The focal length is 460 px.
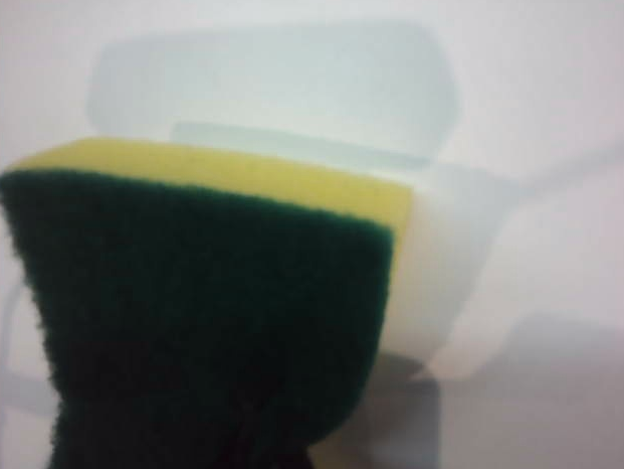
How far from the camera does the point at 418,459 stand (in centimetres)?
10.2

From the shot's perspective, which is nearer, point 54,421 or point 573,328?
point 573,328

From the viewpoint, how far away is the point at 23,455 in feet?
0.51

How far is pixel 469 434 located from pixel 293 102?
0.264ft

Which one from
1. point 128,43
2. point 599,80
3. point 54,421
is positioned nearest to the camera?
point 599,80

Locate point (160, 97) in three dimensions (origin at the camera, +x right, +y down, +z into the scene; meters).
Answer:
(-0.037, -0.034, 0.112)

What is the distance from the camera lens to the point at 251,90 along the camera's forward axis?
0.10 metres

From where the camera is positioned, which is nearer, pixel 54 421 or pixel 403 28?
pixel 403 28

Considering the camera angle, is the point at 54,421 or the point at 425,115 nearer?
the point at 425,115

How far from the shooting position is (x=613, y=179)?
0.08 metres

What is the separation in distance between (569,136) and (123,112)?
0.333 ft

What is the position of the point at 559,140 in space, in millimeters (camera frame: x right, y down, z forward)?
(45, -17, 83)

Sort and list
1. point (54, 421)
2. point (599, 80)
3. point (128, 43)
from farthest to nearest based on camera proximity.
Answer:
point (54, 421) > point (128, 43) > point (599, 80)

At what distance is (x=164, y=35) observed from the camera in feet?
0.36

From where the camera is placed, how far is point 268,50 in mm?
100

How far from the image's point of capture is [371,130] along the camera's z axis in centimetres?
9.5

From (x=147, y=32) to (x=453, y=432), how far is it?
0.12 m

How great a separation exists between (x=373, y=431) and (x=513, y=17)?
0.09 meters

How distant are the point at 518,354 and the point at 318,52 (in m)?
0.07

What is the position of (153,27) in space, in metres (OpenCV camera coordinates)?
(-0.038, -0.049, 0.110)

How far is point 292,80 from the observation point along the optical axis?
0.326 feet

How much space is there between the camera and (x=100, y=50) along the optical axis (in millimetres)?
117
